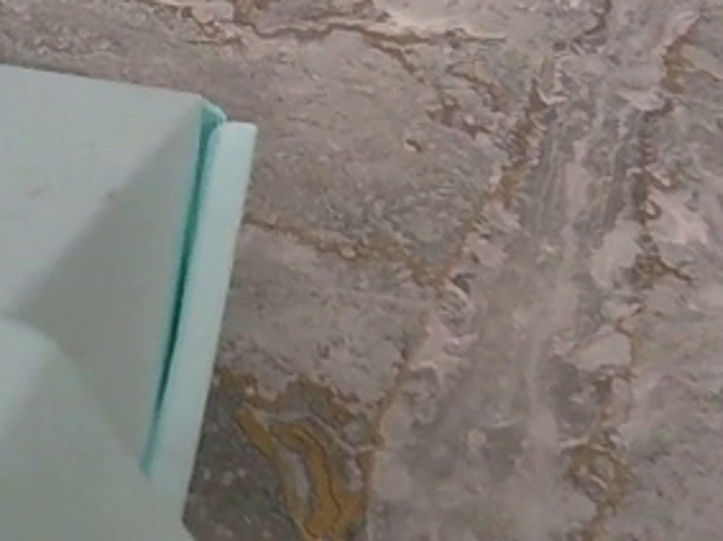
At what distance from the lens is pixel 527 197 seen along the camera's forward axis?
21.1 cm

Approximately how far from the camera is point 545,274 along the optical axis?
202 millimetres

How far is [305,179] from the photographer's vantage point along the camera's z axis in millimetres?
206

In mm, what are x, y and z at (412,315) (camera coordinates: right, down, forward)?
(9, 9, 193)

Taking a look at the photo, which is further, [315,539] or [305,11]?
[305,11]

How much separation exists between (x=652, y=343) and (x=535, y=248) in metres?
0.029

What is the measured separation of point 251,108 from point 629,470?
10.5 cm

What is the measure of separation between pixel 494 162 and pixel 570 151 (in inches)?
0.67

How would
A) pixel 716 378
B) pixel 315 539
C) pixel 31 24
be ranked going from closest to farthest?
pixel 315 539 < pixel 716 378 < pixel 31 24

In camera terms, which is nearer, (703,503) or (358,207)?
(703,503)

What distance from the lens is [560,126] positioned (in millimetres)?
221

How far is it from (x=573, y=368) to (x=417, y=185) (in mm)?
49

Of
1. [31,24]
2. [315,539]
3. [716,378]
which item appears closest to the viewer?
[315,539]

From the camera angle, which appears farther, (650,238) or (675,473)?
(650,238)

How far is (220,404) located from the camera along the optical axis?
179 mm

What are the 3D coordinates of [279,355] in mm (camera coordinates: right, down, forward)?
(-15, 16, 185)

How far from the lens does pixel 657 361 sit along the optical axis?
0.196 meters

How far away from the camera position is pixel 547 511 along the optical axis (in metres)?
0.177

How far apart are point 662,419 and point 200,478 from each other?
86 mm

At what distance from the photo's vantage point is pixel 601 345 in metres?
0.196

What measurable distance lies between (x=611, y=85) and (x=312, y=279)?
84mm

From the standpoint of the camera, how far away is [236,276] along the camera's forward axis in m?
0.192

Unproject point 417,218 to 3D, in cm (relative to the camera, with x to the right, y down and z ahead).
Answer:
(1.1, -1.0, 20.5)
